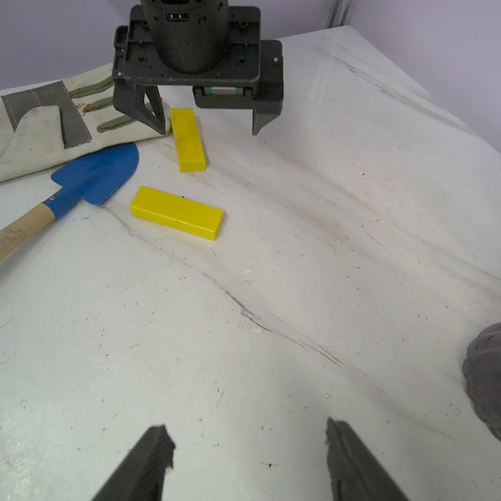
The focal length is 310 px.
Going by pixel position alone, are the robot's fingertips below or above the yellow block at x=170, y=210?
Below
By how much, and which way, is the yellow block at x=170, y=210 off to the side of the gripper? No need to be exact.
Left by 8 cm
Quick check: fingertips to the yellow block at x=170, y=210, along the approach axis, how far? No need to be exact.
24 cm
